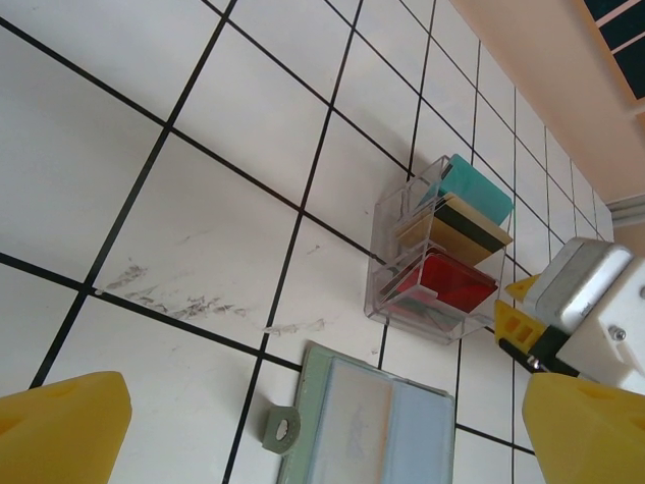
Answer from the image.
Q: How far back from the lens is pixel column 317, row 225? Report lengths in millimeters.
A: About 285 millimeters.
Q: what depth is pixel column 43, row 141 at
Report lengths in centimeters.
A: About 18.5 centimeters.
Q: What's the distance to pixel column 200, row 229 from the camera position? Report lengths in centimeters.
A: About 22.7 centimeters.
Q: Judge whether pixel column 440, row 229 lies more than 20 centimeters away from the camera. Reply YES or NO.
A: YES.
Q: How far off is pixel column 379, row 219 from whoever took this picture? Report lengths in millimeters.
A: About 325 millimeters.
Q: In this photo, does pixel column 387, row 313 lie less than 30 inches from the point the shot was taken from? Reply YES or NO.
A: YES.
